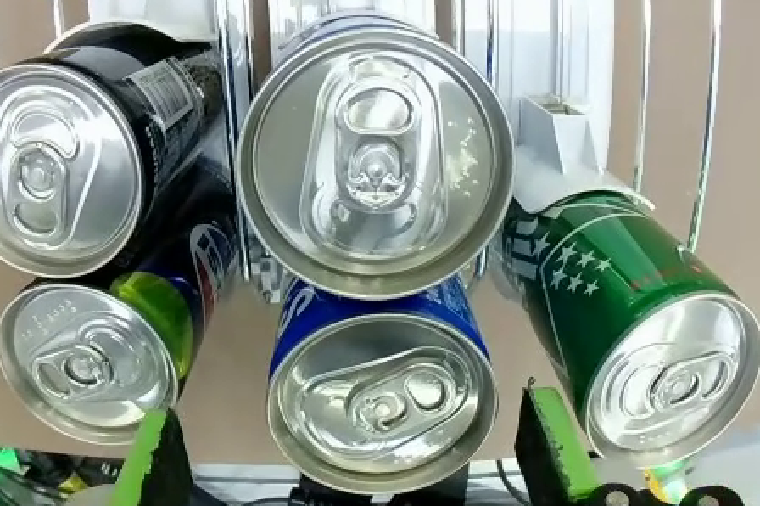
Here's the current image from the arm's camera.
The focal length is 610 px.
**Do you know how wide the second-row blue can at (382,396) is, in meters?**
0.049

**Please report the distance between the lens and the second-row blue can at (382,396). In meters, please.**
0.130

